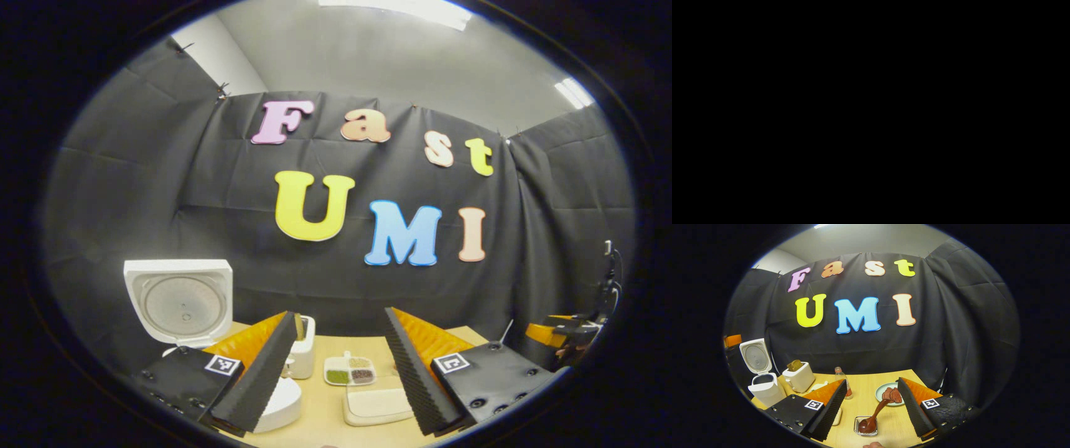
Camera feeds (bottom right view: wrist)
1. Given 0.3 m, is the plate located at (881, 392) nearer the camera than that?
No.
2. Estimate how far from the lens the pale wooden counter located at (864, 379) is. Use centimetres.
62.3 cm.
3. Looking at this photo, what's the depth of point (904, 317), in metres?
0.749 m.
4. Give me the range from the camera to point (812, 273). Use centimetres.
66.2 cm.
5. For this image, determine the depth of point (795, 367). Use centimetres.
45.0 cm.
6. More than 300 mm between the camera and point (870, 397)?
Yes.
